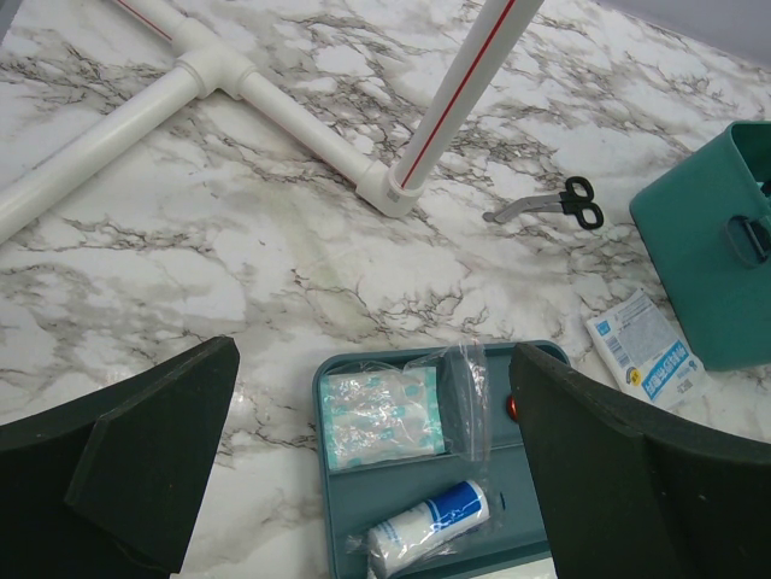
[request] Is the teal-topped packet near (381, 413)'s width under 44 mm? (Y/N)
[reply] N
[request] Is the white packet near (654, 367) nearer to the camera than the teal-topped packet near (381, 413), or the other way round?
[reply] The teal-topped packet is closest.
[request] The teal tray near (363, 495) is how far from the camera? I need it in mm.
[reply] About 328 mm from the camera.
